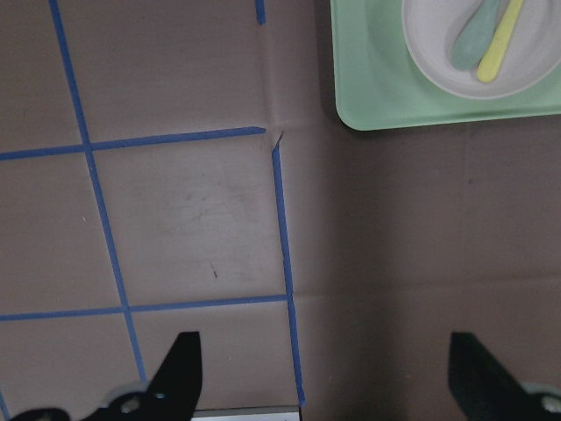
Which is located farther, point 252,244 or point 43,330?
point 43,330

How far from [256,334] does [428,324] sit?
262 mm

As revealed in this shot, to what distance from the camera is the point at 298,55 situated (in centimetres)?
50.8

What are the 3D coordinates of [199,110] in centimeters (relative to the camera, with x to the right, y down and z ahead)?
(-11.1, -13.1, 53.1)

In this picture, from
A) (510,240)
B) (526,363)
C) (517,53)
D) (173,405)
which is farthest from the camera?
(526,363)

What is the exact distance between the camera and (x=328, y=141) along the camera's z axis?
53.8 cm

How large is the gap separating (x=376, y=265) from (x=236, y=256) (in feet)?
0.669

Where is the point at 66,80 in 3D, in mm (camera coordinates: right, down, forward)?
(-284, -168, 526)

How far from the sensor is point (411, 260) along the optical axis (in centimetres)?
58.2

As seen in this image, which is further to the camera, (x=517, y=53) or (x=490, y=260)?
(x=490, y=260)

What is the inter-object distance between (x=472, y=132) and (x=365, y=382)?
41.4 centimetres

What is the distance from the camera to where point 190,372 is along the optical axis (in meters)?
0.133

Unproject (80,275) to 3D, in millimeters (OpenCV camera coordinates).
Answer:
(-308, 100, 612)

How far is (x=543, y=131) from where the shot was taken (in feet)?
1.719

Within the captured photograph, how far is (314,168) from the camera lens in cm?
54.9

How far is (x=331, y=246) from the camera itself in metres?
0.581

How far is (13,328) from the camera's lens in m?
0.644

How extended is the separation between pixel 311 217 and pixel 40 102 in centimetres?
39.5

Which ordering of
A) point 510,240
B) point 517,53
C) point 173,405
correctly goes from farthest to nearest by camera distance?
point 510,240 > point 517,53 > point 173,405

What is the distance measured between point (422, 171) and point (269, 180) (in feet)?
0.678

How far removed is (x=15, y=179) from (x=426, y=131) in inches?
22.41

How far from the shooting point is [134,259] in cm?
59.9

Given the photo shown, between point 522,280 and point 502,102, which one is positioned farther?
point 522,280
